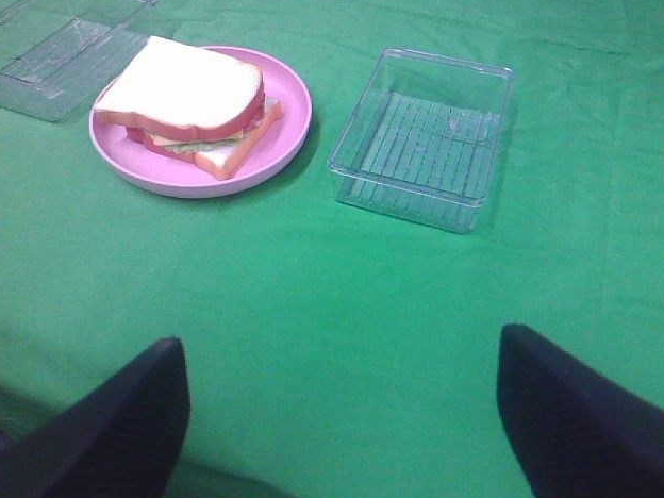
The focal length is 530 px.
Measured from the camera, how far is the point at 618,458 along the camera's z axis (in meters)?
0.076

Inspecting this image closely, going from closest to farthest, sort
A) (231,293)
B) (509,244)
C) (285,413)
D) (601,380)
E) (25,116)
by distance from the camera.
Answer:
(601,380) → (285,413) → (231,293) → (509,244) → (25,116)

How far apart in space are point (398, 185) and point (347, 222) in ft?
0.185

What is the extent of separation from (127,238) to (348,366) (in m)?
0.212

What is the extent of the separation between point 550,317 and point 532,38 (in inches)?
15.46

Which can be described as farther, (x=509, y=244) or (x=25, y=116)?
(x=25, y=116)

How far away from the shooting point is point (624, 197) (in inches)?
18.78

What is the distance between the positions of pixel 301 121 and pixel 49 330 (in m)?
0.279

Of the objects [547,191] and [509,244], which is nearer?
[509,244]

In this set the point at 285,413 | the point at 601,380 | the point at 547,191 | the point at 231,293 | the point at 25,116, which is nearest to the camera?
the point at 601,380

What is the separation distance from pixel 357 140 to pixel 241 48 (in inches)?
6.80

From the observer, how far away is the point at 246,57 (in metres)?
0.565

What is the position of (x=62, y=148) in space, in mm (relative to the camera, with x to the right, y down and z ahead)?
(-256, -96, 507)

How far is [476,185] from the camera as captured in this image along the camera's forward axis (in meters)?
0.481

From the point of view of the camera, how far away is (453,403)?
1.177 feet

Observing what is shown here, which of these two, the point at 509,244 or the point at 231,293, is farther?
the point at 509,244

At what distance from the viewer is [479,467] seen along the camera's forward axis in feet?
1.099

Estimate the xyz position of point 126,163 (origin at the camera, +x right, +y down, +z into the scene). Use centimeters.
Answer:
(-18.6, -7.8, 48.3)

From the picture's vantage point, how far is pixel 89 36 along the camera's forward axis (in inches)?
24.71

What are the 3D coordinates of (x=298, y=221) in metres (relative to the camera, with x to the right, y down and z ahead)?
(-0.029, -0.023, 0.454)

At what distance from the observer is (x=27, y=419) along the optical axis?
0.413 m

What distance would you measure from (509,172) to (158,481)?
17.87 inches

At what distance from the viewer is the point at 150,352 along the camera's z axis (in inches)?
4.25
